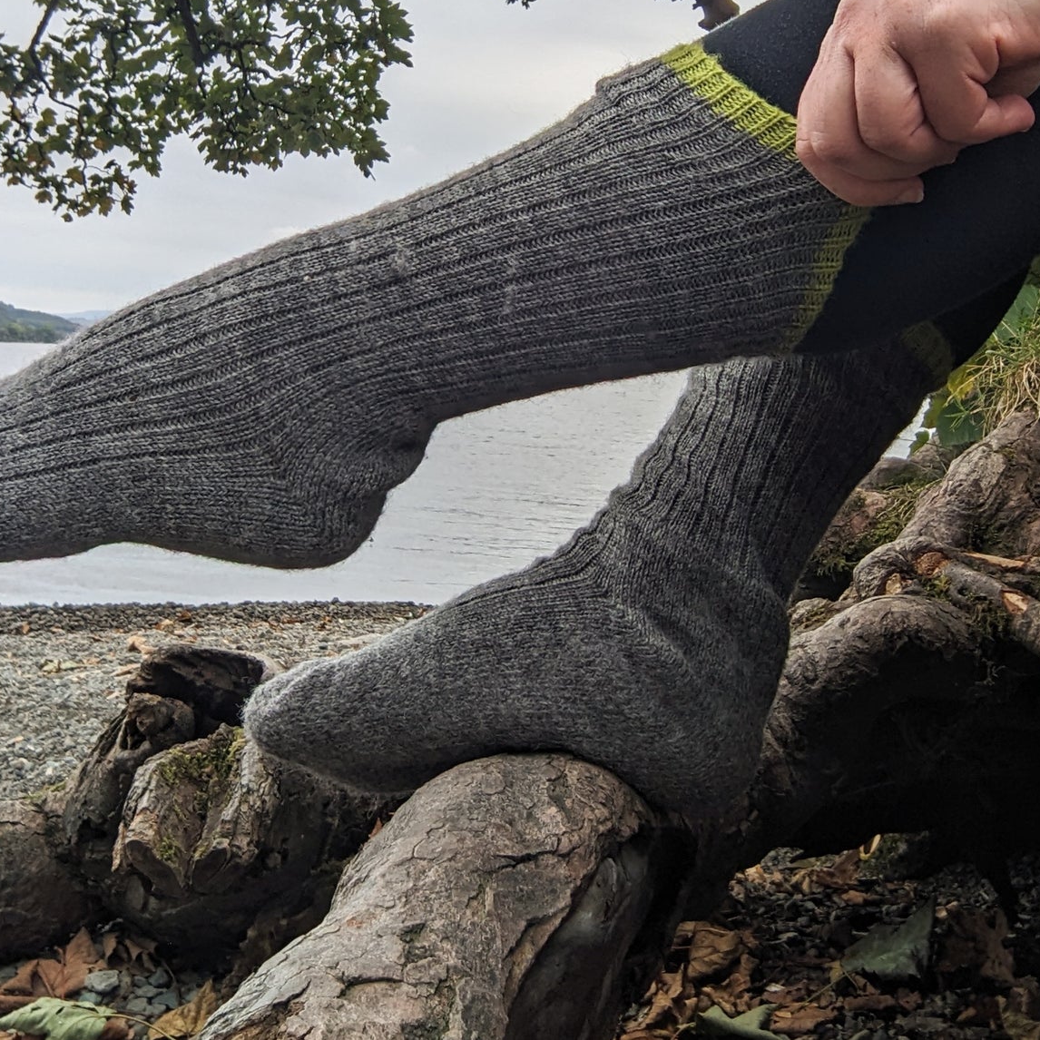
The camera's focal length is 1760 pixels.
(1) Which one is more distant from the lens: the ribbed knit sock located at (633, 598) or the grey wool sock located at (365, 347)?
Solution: the ribbed knit sock
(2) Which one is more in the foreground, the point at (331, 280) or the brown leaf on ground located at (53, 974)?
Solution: the point at (331, 280)
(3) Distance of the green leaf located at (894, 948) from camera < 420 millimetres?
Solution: no
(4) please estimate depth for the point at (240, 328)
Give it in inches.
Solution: about 27.9 inches
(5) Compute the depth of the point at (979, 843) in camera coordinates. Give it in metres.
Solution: about 0.977 metres
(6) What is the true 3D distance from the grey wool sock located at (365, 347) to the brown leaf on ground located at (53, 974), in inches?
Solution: about 18.7 inches
